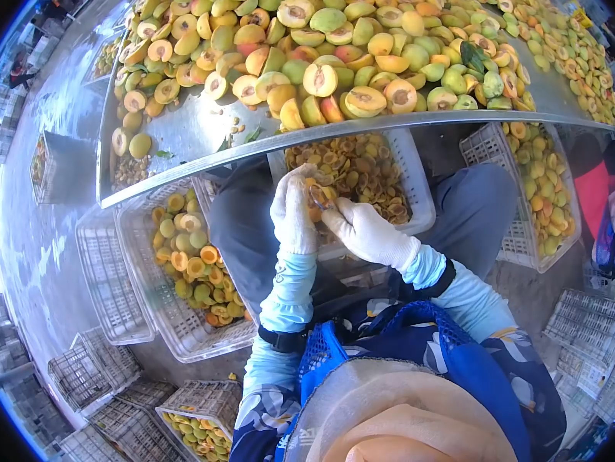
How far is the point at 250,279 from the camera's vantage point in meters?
0.406

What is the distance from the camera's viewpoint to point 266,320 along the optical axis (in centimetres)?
33.8

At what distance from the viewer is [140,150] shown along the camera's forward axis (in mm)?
417

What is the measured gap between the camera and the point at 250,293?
417mm

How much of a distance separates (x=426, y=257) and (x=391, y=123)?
0.219 m

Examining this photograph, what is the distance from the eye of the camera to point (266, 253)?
394mm

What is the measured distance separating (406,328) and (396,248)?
13.0 cm

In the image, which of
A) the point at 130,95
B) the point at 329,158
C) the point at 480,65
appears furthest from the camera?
the point at 329,158

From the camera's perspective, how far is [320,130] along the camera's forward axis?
348mm

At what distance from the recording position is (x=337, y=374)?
0.687 ft

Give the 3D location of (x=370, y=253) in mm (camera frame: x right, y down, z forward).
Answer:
(79, 28, 290)

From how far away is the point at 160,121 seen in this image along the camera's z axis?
0.425 meters

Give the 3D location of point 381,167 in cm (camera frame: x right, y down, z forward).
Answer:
(20.6, -17.5, 62.3)

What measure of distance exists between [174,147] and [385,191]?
533 millimetres

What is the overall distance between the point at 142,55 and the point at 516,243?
1.172 m

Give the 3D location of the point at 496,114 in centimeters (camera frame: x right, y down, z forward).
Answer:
(36.9, -22.3, 30.8)

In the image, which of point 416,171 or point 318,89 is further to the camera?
point 416,171

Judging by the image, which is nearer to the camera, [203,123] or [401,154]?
[203,123]

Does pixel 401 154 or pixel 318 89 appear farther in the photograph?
pixel 401 154

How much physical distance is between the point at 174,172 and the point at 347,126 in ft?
1.036

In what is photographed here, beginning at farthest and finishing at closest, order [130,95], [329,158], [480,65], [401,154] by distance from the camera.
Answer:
[329,158], [401,154], [130,95], [480,65]

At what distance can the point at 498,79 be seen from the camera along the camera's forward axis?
0.873ft

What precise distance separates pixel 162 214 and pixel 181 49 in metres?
0.552
